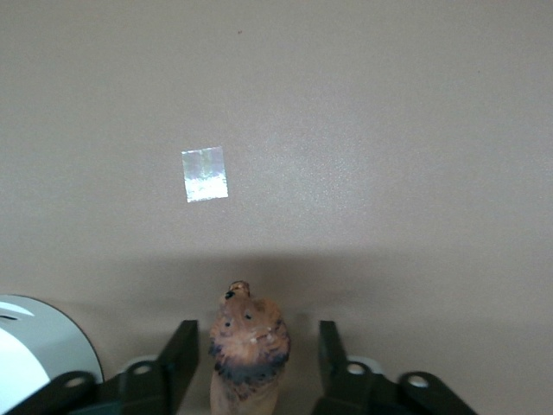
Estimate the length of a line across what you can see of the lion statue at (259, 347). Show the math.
Actual size ≈ 3.0 cm
Edges: (210, 347), (289, 347)
Apparent size = 289 − 210 = 79 px
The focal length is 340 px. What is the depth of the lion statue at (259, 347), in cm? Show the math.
Depth = focal length × actual size ÷ apparent size = 340 × 3.0 ÷ 79 = 12.9 cm
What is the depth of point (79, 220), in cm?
19.2
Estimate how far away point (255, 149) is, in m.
0.194
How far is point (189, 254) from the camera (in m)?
0.192
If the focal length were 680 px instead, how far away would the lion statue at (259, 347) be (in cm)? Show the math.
Depth = focal length × actual size ÷ apparent size = 680 × 3.0 ÷ 79 = 25.8 cm
